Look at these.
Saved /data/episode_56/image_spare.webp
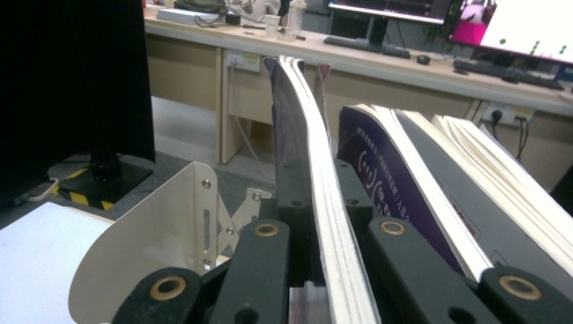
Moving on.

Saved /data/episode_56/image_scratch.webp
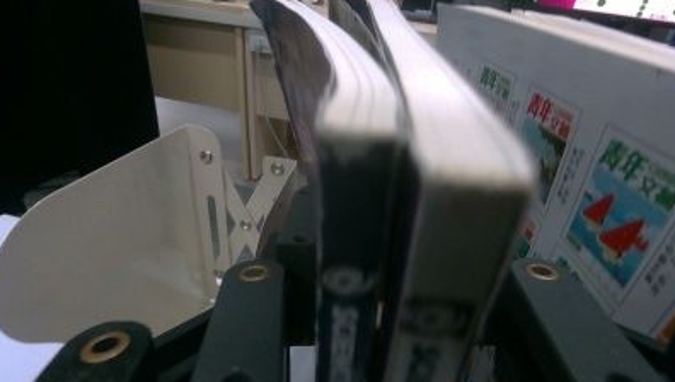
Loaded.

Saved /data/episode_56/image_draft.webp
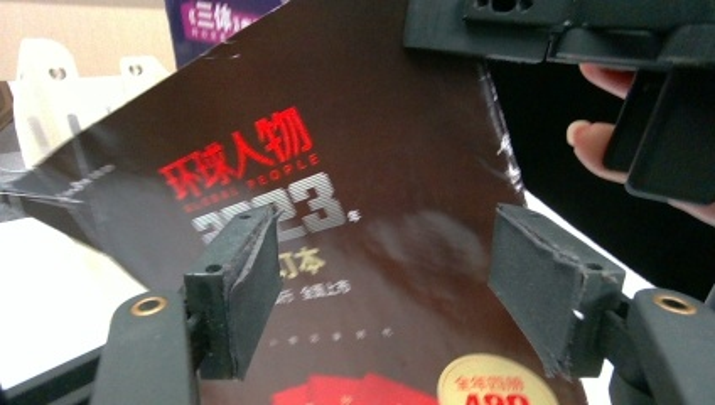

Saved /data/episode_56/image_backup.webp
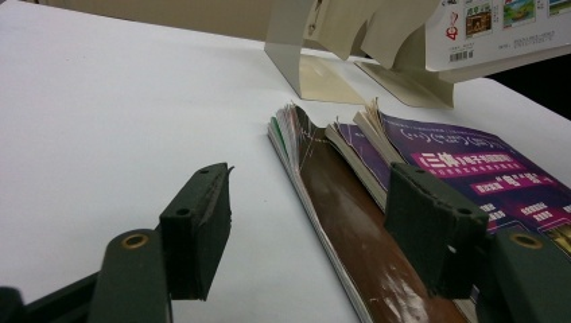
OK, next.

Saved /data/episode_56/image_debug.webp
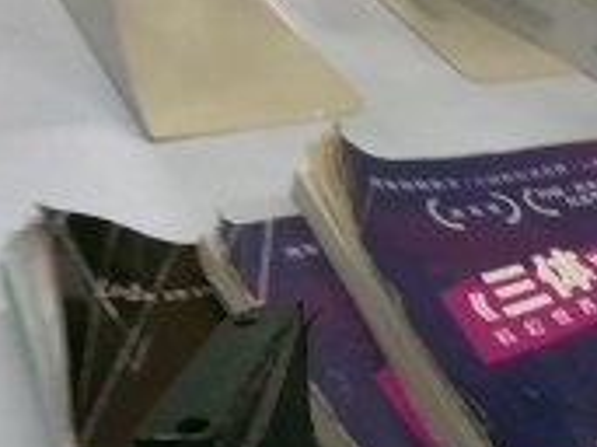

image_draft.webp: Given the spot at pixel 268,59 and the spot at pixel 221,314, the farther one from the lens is the spot at pixel 268,59.
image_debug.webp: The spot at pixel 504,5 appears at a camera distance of 37.1cm.
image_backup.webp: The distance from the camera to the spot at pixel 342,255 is 14.6cm.
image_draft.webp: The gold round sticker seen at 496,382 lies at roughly 14.3cm from the camera.
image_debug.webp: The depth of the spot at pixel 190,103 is 28.4cm.
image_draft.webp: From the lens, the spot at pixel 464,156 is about 12.7cm away.
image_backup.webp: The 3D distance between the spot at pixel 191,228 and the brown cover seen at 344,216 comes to 11.7cm.
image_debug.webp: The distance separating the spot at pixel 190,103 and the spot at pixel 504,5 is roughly 17.6cm.
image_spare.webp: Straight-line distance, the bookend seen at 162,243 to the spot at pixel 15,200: 142.9cm.
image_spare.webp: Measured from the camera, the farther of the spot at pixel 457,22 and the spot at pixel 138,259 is the spot at pixel 457,22.
